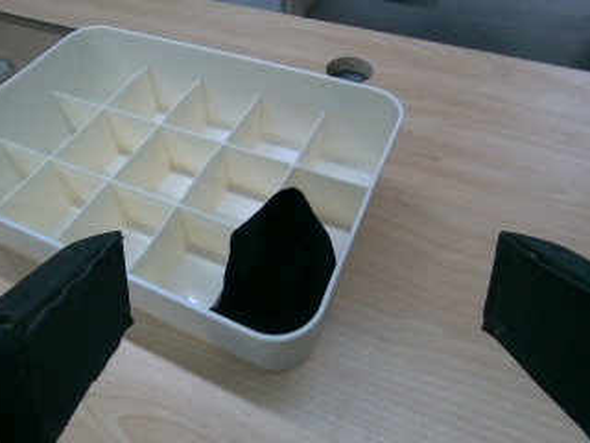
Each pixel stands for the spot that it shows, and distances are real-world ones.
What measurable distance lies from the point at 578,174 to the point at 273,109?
10.14 inches

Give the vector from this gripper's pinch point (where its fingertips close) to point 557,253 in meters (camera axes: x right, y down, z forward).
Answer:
(0.045, -0.001, -0.037)

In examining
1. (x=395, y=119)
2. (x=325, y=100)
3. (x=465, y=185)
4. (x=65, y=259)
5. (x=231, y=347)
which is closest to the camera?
(x=65, y=259)

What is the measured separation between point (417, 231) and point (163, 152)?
21.1 centimetres

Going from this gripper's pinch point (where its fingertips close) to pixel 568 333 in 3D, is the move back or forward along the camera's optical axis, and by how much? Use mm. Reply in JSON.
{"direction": "back", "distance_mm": 43}

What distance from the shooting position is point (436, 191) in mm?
333

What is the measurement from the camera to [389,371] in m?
0.25

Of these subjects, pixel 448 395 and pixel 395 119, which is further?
pixel 395 119

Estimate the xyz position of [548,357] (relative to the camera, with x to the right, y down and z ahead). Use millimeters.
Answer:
(45, 24, 74)

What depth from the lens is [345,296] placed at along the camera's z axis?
278 millimetres

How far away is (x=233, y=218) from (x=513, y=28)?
1.38 metres

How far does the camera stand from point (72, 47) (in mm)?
337

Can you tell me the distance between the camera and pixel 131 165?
29.3 centimetres

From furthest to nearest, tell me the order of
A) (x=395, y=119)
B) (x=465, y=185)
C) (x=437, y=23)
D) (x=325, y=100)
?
(x=437, y=23)
(x=465, y=185)
(x=325, y=100)
(x=395, y=119)

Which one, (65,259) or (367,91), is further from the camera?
(367,91)

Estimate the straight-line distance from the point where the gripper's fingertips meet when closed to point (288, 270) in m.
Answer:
0.11

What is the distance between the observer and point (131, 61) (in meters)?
0.36

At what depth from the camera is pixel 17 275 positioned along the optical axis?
0.28 meters

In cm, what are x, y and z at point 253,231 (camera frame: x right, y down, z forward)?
(-2.3, 0.6, 22.1)

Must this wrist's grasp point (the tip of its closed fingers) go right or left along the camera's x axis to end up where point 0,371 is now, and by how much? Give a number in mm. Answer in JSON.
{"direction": "left", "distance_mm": 44}

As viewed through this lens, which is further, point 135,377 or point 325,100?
point 325,100

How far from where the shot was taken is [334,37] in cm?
46.9

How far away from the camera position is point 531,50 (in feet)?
4.34

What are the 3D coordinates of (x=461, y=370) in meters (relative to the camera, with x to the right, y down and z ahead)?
(0.102, 0.091, 0.250)

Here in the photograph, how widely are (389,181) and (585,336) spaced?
278 millimetres

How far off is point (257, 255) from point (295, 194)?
4.0 centimetres

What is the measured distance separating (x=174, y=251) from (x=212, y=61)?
6.29 inches
